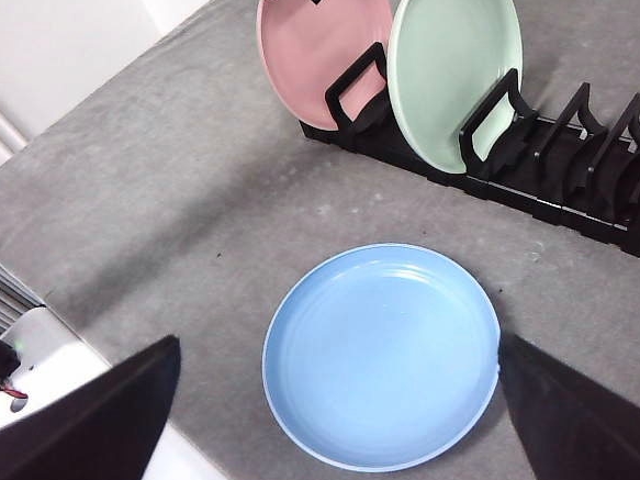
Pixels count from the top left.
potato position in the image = No potato visible.
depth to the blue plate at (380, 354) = 42 cm.
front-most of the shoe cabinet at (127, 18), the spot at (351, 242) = Not found.
